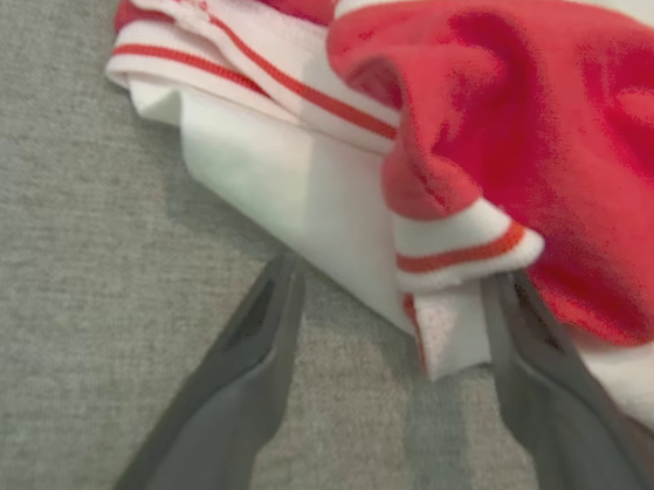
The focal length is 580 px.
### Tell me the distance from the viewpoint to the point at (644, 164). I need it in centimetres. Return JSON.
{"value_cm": 10.9}

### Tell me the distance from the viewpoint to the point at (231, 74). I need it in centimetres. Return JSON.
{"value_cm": 12.6}

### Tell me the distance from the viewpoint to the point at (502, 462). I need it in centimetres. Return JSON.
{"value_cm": 11.3}

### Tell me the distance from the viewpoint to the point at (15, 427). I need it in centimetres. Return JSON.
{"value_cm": 9.2}

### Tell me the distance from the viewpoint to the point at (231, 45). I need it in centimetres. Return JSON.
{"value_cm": 12.7}

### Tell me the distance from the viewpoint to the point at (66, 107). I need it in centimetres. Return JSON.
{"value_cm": 12.8}

